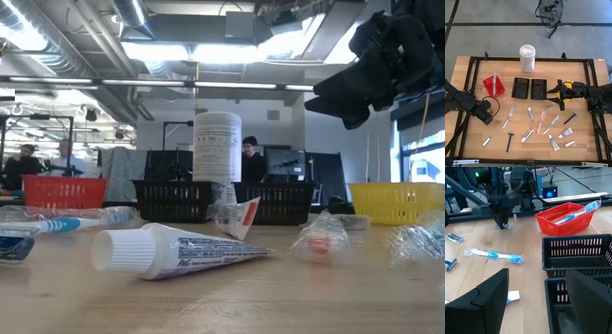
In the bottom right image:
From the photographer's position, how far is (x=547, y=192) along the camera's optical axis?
2299 mm

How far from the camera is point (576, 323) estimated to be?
235 millimetres

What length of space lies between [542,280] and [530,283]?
0.086ft

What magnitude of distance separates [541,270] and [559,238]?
8.6 cm

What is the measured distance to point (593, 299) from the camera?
0.073 m

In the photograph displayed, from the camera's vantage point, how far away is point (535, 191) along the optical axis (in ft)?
1.886

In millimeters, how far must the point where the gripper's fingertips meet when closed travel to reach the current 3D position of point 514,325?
173

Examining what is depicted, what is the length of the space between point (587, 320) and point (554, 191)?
2.470 meters

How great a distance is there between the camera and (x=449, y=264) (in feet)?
1.241

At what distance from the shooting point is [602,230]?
46.0 cm

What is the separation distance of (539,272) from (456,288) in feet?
0.607

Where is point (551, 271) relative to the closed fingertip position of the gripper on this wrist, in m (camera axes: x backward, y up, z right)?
(-0.169, -0.022, 0.035)

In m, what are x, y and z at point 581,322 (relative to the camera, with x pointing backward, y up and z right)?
(-0.085, -0.041, 0.030)

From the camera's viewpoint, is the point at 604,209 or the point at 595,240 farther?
the point at 604,209

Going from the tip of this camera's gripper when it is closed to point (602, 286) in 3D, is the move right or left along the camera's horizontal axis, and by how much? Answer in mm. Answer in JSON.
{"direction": "right", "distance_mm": 30}

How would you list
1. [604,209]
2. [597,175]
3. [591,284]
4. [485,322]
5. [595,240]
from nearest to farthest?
[485,322]
[591,284]
[595,240]
[604,209]
[597,175]

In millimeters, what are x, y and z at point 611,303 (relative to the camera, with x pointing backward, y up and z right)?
(-62, -22, 34)

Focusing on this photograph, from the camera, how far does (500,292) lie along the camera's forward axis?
80mm

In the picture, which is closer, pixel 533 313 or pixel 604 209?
pixel 533 313

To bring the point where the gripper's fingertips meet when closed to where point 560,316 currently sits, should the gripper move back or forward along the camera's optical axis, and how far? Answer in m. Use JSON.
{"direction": "forward", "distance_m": 0.138}

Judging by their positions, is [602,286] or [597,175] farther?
[597,175]

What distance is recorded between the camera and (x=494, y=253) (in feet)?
1.329

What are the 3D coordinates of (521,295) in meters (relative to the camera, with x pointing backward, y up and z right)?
(-0.292, -0.087, -0.013)

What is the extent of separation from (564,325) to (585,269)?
100mm

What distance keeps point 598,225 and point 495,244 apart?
0.333m

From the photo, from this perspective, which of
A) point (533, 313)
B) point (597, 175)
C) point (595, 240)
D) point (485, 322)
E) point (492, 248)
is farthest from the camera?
point (597, 175)

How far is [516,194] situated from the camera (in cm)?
44.0
